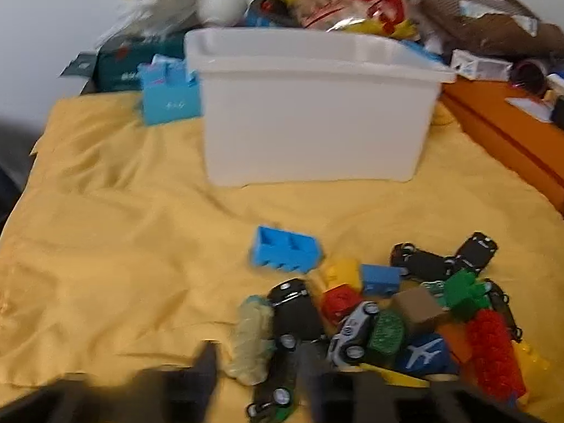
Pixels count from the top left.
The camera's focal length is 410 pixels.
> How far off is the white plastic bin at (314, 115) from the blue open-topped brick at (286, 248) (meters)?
0.148 meters
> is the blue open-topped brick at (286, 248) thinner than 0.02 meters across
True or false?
false
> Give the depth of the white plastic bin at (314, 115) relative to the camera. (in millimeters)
378 millimeters
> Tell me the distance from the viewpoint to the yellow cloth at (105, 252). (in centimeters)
32.3 centimeters
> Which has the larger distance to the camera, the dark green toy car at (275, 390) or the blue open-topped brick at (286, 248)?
the blue open-topped brick
